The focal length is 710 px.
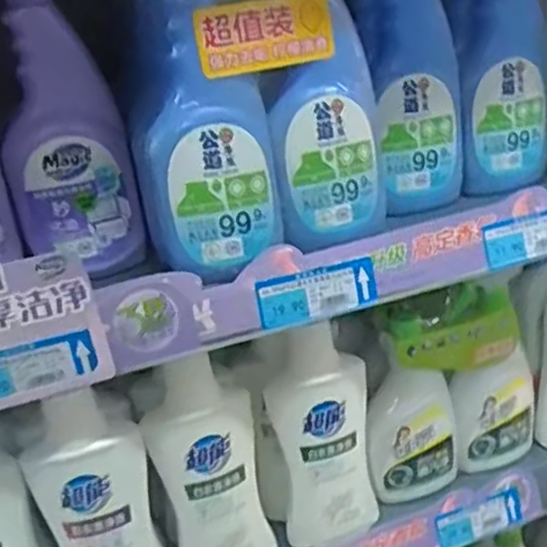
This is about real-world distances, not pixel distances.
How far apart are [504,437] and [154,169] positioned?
1.559ft

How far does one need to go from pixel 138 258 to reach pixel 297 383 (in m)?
0.18

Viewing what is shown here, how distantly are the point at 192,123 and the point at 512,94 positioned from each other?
316mm

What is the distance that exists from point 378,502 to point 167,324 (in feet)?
1.09

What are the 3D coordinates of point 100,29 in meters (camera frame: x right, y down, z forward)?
(-0.142, -0.200, 0.607)

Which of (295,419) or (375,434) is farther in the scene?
(375,434)

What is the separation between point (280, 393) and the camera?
2.092 ft

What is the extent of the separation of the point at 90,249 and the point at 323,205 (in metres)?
0.19

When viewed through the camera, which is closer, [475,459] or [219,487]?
[219,487]

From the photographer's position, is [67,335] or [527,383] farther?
[527,383]

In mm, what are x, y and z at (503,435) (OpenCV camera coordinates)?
(251, 176, 747)

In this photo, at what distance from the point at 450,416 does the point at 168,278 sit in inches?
13.98

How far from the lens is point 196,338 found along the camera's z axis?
1.791 feet

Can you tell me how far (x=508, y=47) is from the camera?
66.3cm

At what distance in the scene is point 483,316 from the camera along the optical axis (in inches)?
27.57

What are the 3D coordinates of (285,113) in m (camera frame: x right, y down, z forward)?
(0.010, -0.125, 0.565)

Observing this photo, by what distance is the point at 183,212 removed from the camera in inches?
20.82

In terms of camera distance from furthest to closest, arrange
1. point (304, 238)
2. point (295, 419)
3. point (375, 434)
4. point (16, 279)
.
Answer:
point (375, 434), point (295, 419), point (304, 238), point (16, 279)

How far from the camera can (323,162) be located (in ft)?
1.83

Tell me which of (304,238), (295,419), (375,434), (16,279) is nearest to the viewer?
(16,279)

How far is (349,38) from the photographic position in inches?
22.40

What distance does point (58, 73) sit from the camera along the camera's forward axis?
0.60m

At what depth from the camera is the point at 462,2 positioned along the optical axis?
2.170ft
